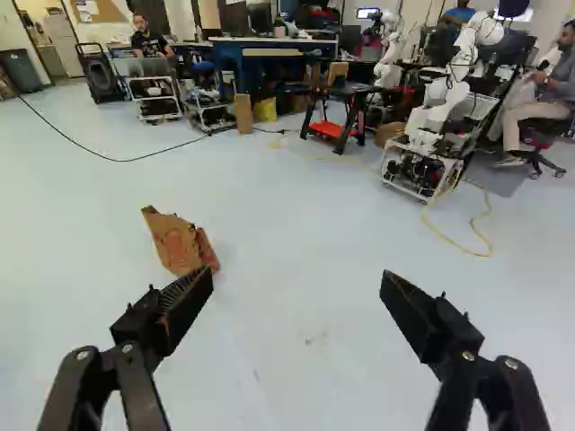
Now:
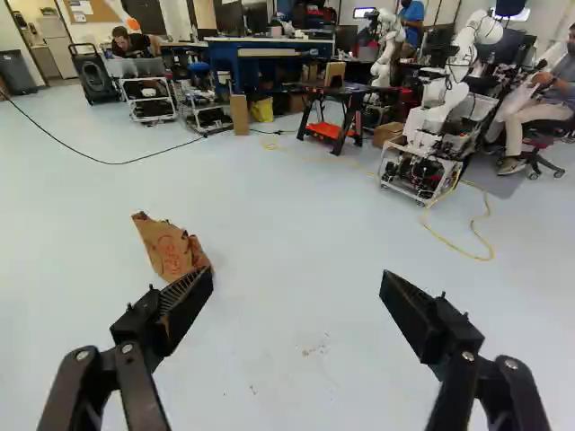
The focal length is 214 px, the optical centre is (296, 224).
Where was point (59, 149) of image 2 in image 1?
[66, 146]
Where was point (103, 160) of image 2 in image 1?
[111, 157]
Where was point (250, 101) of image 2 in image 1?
[253, 101]
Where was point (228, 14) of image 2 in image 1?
[232, 15]
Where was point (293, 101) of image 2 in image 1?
[296, 100]
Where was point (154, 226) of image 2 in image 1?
[163, 220]
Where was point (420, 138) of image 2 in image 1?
[421, 137]
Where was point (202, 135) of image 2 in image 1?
[207, 133]
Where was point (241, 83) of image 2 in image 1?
[245, 82]
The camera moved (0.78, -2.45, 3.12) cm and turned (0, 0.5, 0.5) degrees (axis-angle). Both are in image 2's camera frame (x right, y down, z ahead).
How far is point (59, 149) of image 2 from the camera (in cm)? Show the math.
Match in image 1: (66, 146)
Lens distortion: too large to triangulate
Depth by eye ≈ 237.0 cm
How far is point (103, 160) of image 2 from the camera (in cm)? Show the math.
Match in image 1: (111, 157)
Lens distortion: small
Without the rotation = (111, 157) rotated by (0, -0.5, -0.5) degrees = (107, 158)
Disparity in x = 107 - 103 = 4 px, too small to triangulate
Depth by eye ≈ 217.3 cm
